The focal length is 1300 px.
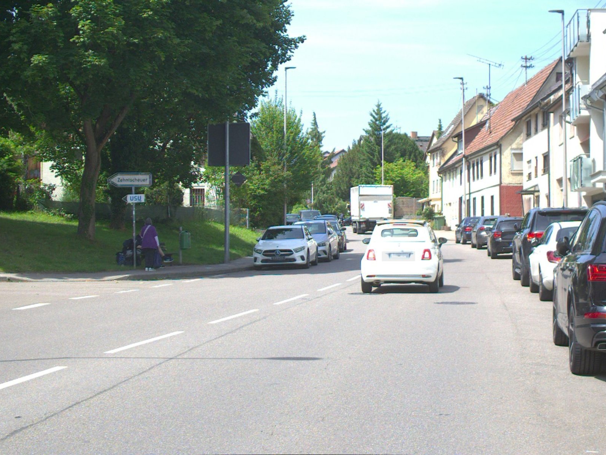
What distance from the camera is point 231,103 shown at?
41302mm

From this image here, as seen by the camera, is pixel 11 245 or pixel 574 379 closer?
pixel 574 379

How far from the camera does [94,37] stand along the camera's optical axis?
37.0m

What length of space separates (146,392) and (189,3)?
2864cm

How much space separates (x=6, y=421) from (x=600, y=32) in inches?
1688

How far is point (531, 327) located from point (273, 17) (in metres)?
25.0

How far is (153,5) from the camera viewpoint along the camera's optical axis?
119 feet

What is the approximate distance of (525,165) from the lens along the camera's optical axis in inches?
2943

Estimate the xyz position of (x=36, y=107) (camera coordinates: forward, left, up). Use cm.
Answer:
(4174, 858, 382)

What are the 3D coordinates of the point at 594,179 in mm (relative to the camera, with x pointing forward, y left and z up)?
(49403, -11070, 1799)

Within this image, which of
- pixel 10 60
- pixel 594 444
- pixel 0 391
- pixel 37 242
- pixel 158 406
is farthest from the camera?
pixel 37 242

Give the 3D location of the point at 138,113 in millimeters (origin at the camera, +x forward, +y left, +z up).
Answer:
(42534, 5403, 3720)

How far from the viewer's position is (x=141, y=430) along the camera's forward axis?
9442 mm

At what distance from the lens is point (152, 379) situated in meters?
12.4

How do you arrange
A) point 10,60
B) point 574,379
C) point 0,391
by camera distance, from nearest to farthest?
point 0,391, point 574,379, point 10,60

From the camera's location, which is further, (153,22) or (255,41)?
(255,41)

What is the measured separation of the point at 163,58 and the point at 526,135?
3994 centimetres

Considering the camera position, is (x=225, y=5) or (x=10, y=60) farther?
(x=225, y=5)

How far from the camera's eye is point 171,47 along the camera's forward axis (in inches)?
1471

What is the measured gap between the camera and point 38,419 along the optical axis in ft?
32.5

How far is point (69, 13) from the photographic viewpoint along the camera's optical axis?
118 ft

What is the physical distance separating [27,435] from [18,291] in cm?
1997

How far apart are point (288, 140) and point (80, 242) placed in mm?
33563
